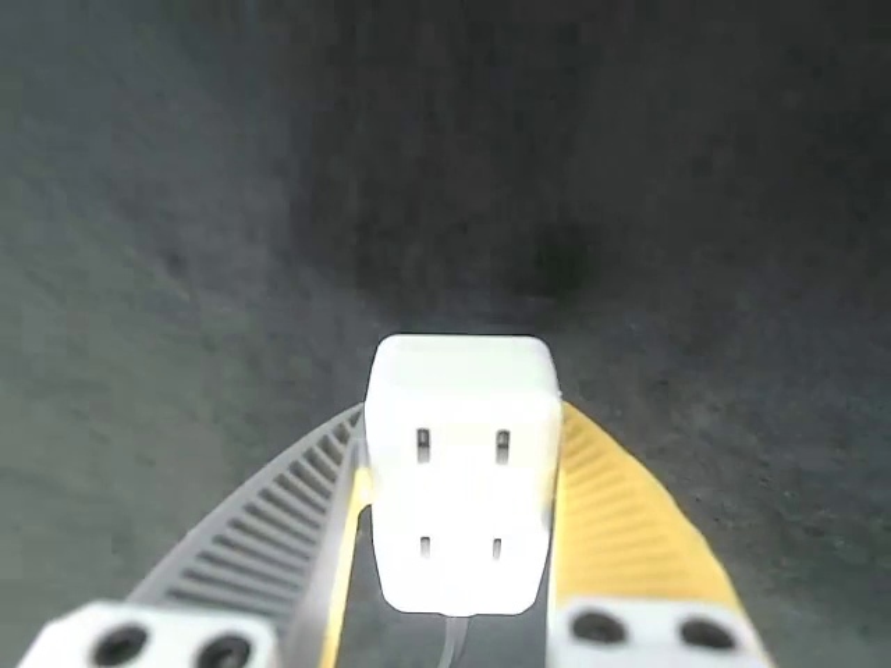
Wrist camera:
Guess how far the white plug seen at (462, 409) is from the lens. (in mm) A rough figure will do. 107mm
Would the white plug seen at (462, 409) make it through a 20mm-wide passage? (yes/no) no
